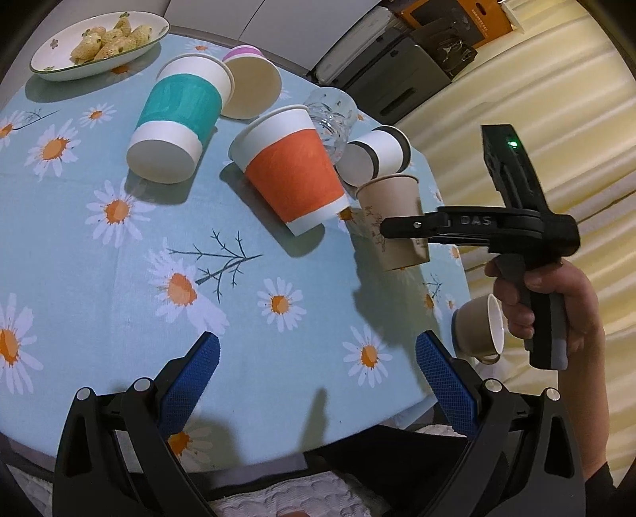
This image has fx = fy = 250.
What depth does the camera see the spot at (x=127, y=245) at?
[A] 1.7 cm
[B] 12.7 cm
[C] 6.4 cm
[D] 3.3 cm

B

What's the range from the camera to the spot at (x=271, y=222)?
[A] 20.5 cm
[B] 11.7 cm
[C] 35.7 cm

A

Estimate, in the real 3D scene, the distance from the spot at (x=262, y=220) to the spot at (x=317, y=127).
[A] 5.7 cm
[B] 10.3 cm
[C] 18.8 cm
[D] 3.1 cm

B

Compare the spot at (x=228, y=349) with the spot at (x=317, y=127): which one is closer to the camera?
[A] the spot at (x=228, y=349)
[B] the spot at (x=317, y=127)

A

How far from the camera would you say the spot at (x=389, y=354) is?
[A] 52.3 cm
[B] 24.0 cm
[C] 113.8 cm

B

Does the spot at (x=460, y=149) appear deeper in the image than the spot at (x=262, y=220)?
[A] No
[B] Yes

B

